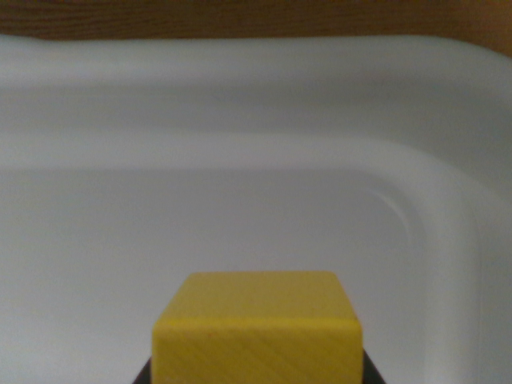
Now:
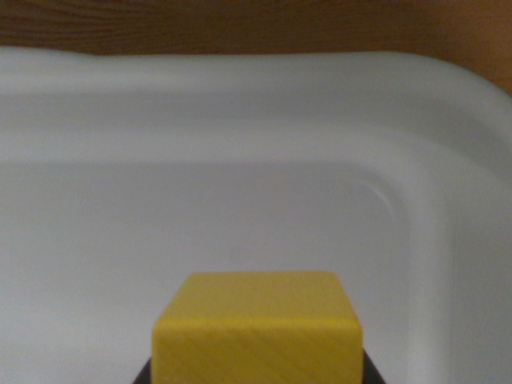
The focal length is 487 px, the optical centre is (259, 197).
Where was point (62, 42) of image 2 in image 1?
[30, 31]
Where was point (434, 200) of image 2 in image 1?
[456, 212]
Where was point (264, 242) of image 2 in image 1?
[260, 260]
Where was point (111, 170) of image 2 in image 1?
[84, 177]
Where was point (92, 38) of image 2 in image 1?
[63, 27]
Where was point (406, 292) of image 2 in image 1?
[423, 318]
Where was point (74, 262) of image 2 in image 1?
[42, 282]
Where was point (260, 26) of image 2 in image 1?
[255, 12]
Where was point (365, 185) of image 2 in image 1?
[376, 195]
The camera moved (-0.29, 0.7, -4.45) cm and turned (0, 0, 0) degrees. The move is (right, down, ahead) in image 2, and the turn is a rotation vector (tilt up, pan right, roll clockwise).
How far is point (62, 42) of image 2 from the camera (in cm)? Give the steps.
Match in image 1: (30, 31)
Lens distortion: small
Corrected for the turn = (30, 31) rotated by (0, 0, 0) degrees = (30, 31)
Parallax in x = 30 - 62 = -32 px
Pixels from centre = 30 - 259 = -229 px
Depth = (focal length * move right - pixels from centre * move ahead) / parallax = (487 * (-0.29) - (-229) * (-4.45)) / (-32) = (-141.23 - 1019.05) / (-32) = -1160.28 / (-32) = 36.3 cm
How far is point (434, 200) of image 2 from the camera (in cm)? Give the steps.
Match in image 1: (456, 212)
Lens distortion: small
Corrected for the turn = (456, 212) rotated by (0, 0, 0) degrees = (456, 212)
Parallax in x = 456 - 434 = 22 px
Pixels from centre = 456 - 259 = 197 px
Depth = (focal length * move right - pixels from centre * move ahead) / parallax = (487 * (-0.29) - 197 * (-4.45)) / 22 = (-141.23 - (-876.65)) / 22 = 735.42 / 22 = 33.4 cm
